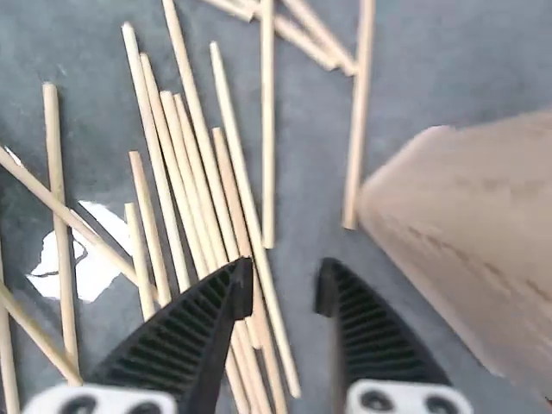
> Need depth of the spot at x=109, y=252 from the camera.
The spot at x=109, y=252 sits about 20 cm away.
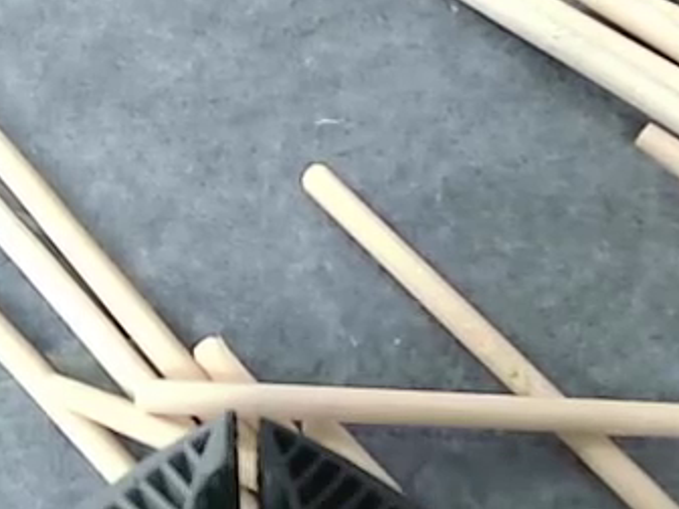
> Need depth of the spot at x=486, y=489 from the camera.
The spot at x=486, y=489 sits about 15 cm away.
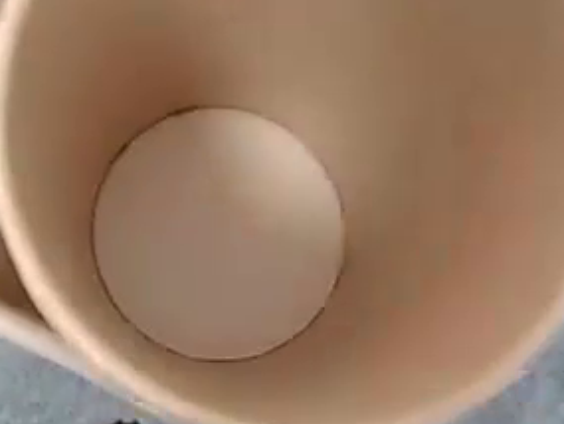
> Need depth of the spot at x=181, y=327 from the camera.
The spot at x=181, y=327 sits about 18 cm away.
